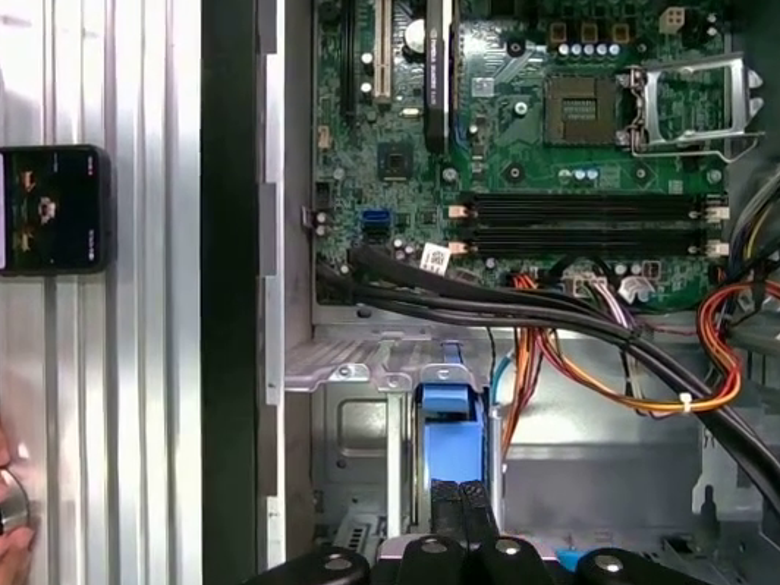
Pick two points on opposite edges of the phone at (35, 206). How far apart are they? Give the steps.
Real span ≈ 8.0 cm
Endpoints: (35, 145), (35, 274)
Apparent span = 274 - 145 = 129 px
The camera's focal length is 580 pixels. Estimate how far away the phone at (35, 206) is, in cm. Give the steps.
Distance from the camera = focal length · real span / apparent span = 580 · 8.0 / 129 = 36.0 cm
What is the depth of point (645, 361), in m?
0.28
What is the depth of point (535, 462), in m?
0.36
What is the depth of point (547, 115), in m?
0.34
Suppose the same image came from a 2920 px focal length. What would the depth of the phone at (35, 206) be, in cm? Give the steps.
Distance from the camera = focal length · real span / apparent span = 2920 · 8.0 / 129 = 181.1 cm
